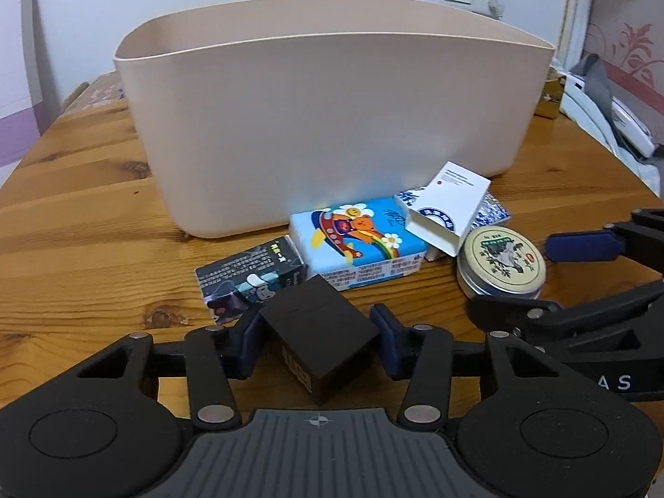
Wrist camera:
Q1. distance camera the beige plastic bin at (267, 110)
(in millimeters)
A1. Around 148 millimeters.

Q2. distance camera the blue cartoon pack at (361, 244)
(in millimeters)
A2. Around 177 millimeters.

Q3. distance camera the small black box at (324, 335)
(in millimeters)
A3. Around 124 millimeters.

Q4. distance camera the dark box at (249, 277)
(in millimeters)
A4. Around 159 millimeters.

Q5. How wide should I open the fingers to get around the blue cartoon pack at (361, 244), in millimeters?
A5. Just about 60 millimeters.

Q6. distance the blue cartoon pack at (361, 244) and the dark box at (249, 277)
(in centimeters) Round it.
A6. About 6 centimeters.

